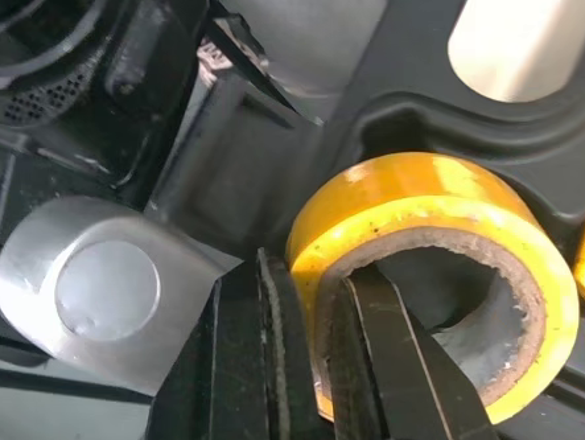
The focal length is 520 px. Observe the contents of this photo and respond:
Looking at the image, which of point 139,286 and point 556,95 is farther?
point 139,286

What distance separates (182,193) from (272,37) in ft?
0.893

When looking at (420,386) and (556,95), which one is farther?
(556,95)

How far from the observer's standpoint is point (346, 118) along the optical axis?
0.356ft

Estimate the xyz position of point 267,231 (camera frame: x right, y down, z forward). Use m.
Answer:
(-0.005, 0.002, 0.107)

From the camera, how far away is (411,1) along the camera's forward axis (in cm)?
11.3

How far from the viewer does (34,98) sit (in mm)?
207

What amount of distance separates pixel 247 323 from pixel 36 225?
20.9 cm

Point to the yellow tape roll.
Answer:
(423, 205)

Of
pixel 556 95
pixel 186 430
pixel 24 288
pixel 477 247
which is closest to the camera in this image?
pixel 186 430

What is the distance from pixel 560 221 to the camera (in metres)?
0.107

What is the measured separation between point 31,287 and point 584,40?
0.769ft

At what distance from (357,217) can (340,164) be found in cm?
2.9

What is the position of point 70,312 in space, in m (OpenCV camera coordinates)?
(-0.106, 0.044, 0.242)

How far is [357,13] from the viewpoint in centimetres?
36.2

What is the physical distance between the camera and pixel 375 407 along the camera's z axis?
0.211ft

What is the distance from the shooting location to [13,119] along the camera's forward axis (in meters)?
0.212

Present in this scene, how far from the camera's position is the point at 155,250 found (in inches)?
10.61
